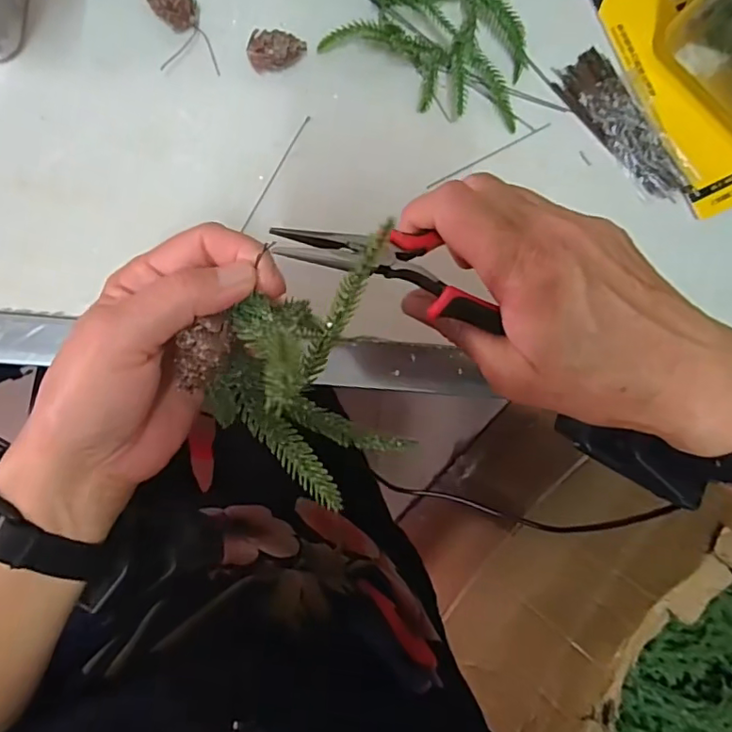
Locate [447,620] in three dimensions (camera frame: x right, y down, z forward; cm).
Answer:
(11.1, 35.8, 83.7)

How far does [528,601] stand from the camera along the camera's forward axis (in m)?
0.808

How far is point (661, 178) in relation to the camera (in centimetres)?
39.0

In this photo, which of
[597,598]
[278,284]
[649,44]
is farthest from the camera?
[597,598]

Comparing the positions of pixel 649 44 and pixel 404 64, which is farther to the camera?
pixel 649 44

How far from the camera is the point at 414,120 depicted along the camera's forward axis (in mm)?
355

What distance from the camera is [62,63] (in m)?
0.307

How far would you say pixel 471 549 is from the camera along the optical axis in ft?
2.948

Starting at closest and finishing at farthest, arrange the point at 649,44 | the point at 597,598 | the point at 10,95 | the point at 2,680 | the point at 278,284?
1. the point at 278,284
2. the point at 2,680
3. the point at 10,95
4. the point at 649,44
5. the point at 597,598

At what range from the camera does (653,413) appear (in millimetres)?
224

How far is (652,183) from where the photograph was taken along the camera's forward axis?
0.391m

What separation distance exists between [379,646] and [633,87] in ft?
1.307

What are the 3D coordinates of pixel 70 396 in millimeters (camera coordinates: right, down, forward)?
(-112, 11, 202)

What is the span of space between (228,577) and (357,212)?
23.4 cm

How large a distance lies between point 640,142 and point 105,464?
1.258 ft

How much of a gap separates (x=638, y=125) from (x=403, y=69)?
0.164 meters

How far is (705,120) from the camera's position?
15.81 inches

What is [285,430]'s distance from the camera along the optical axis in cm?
24.6

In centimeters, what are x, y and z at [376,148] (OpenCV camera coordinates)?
(0.5, -14.1, 34.9)

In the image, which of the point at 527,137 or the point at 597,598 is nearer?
the point at 527,137

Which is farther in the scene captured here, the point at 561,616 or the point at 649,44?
the point at 561,616

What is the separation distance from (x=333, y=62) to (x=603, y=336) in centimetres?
25.0

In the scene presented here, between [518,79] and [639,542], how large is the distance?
2.119 ft
